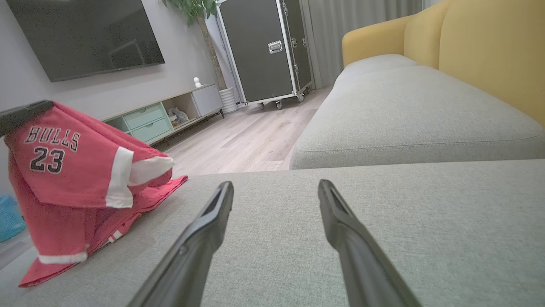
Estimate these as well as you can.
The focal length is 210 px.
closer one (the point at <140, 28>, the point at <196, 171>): The point at <196, 171>.
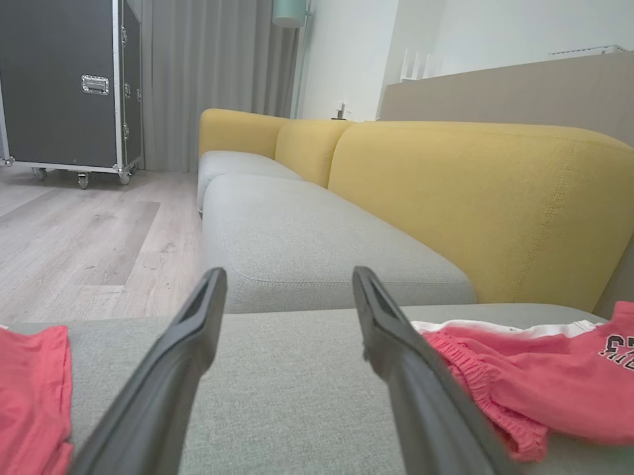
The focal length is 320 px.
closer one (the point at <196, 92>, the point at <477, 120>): The point at <477, 120>.
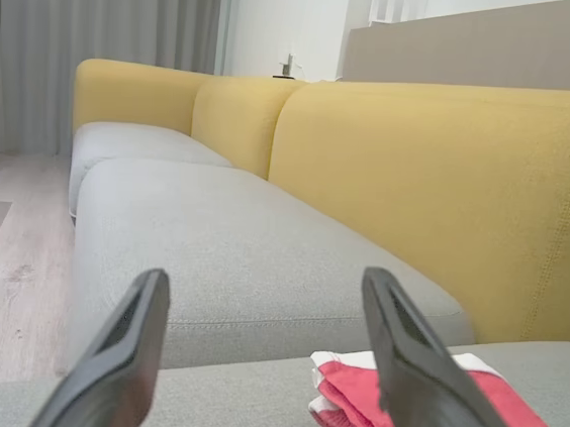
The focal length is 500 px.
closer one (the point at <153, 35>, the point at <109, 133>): The point at <109, 133>.
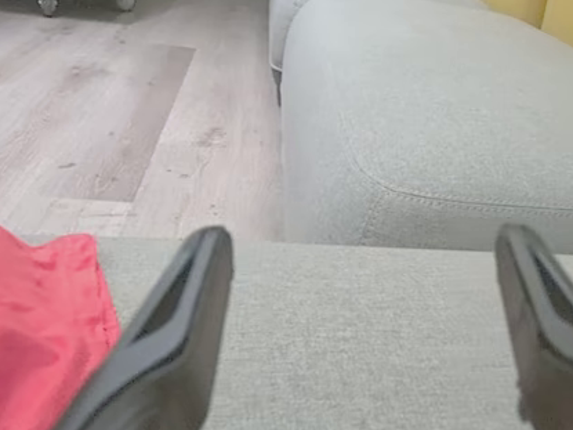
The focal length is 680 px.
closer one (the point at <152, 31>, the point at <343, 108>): The point at <343, 108>.
